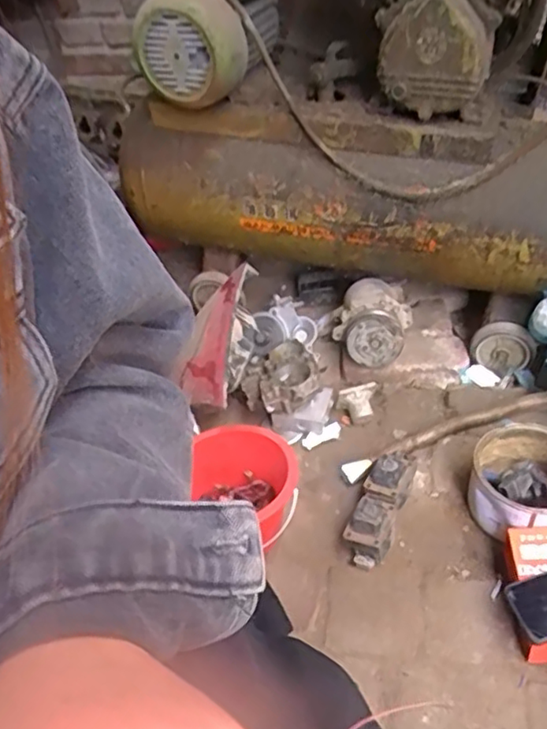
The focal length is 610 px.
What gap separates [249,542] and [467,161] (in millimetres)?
783

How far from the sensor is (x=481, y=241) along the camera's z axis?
944 millimetres

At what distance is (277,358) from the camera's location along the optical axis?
3.380ft

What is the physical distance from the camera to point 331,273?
121.6 cm

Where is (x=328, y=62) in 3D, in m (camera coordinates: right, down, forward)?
(0.086, -0.470, 0.956)

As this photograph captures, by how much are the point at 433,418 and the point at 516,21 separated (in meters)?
0.599

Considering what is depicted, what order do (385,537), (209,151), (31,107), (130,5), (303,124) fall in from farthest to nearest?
1. (130,5)
2. (209,151)
3. (303,124)
4. (385,537)
5. (31,107)

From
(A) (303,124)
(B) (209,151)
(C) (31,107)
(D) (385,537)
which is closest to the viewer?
(C) (31,107)

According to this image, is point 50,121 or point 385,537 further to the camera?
point 385,537

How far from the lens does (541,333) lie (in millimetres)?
982

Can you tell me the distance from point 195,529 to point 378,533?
58.5 centimetres

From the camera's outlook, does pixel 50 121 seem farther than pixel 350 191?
No

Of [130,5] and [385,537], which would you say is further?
[130,5]

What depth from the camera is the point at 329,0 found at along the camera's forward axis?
3.330ft

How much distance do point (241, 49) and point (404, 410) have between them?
620 millimetres

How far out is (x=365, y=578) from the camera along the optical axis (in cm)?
81.0

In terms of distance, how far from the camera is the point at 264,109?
3.199 feet

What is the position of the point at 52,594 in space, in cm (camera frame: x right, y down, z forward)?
(-7.1, 7.4, 20.2)

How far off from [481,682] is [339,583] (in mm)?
207

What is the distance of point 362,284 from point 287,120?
0.307 meters

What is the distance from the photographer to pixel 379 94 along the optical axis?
0.906 metres

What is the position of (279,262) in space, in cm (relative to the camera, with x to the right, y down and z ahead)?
(1.4, -21.4, 129.2)

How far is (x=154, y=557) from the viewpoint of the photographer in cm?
23.6
